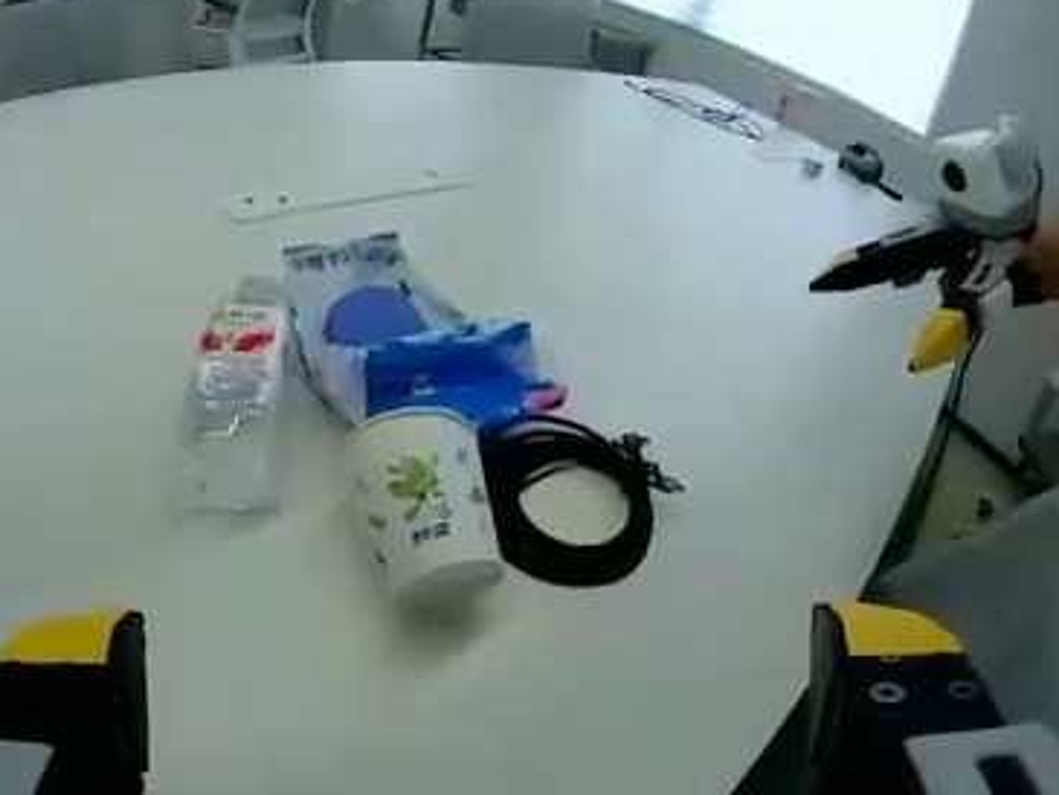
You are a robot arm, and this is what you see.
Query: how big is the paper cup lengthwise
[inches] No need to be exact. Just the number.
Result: 4
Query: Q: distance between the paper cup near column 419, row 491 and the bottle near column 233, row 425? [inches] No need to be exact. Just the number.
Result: 4
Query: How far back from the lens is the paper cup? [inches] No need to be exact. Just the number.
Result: 10
